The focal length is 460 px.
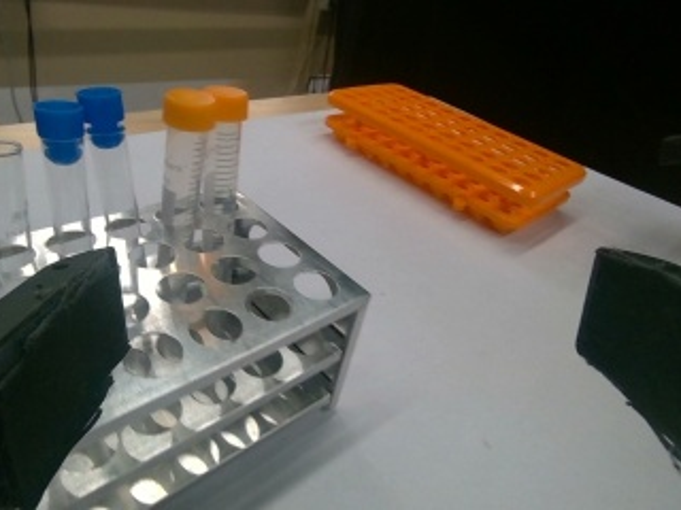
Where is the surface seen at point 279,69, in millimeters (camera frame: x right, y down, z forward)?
(-254, -772, 1898)

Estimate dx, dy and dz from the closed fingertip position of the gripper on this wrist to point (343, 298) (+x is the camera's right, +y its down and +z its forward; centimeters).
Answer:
(0.0, 1.5, 7.4)

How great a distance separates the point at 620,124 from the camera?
3.493ft

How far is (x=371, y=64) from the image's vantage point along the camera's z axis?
153.2 cm

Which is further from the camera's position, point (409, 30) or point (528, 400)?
point (409, 30)

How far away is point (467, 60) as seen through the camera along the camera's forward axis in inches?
51.16

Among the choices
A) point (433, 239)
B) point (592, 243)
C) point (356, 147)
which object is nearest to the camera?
point (433, 239)

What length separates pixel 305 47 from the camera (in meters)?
1.891

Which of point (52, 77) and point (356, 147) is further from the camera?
point (52, 77)

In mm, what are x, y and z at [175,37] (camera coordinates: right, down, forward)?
(-571, -755, 1549)

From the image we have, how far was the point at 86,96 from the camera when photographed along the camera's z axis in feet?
0.515

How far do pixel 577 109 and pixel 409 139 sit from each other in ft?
2.855

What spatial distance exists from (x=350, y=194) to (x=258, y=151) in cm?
10.6

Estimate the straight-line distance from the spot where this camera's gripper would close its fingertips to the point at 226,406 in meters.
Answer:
0.087

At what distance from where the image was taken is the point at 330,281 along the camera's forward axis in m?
0.193

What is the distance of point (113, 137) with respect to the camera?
16.7 cm

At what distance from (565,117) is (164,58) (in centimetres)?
127.3

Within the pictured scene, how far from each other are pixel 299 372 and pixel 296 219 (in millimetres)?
196

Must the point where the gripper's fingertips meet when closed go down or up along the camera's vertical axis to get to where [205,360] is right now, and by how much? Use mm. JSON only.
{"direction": "down", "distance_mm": 32}

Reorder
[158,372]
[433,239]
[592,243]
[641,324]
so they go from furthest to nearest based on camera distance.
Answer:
[592,243], [433,239], [158,372], [641,324]

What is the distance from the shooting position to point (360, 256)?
1.137 ft

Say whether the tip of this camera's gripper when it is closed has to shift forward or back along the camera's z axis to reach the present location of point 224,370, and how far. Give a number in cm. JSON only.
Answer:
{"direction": "forward", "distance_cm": 3.7}

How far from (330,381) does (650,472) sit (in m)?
0.172

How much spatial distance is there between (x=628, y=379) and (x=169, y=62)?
5.845 feet

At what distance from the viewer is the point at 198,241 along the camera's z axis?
19.5cm

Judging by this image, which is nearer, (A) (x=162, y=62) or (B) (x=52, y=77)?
(B) (x=52, y=77)

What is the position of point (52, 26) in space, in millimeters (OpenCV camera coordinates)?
(-850, -675, 1285)
